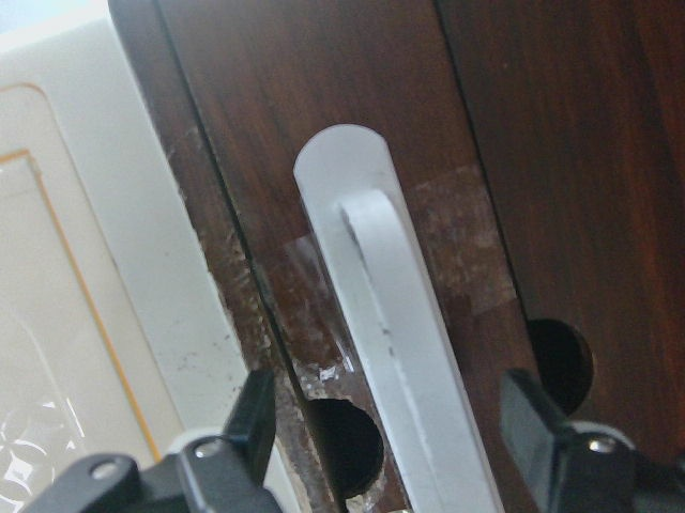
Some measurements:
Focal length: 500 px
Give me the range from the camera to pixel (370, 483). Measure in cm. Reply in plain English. The range from the camera to pixel (370, 483) is 17.0 cm.
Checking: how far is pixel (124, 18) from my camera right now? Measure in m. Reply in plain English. From where the picture was taken, pixel (124, 18) is about 0.144 m away.
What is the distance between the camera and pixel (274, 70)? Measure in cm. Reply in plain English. Seen from the camera, pixel (274, 70) lies at a depth of 14.9 cm.
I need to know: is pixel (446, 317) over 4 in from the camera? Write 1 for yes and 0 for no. 1
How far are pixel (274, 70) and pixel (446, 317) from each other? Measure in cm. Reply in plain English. The direct distance between pixel (274, 70) and pixel (446, 317) works out to 9.5 cm.
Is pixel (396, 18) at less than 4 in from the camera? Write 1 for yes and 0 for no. 0
